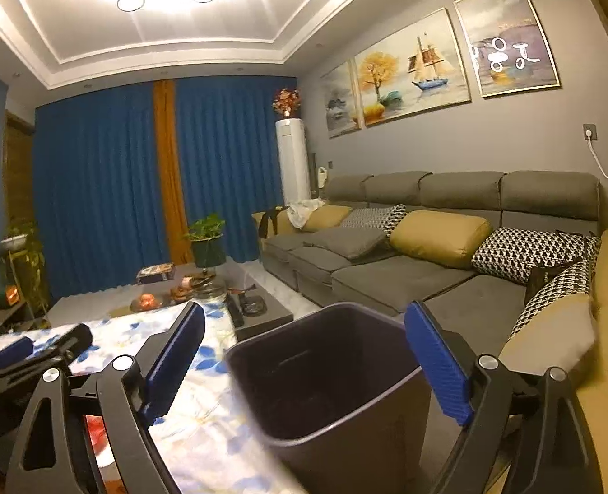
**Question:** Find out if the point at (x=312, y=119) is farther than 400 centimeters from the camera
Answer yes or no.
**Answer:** No

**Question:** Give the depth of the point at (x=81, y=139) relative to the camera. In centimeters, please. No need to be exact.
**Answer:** 232 centimeters

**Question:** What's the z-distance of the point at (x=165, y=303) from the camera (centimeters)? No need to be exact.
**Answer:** 121 centimeters

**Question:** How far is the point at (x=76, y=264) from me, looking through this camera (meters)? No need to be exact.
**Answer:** 2.49 meters

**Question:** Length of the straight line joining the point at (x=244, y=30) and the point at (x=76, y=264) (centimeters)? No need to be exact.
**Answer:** 331 centimeters

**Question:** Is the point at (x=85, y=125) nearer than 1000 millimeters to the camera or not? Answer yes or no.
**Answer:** No

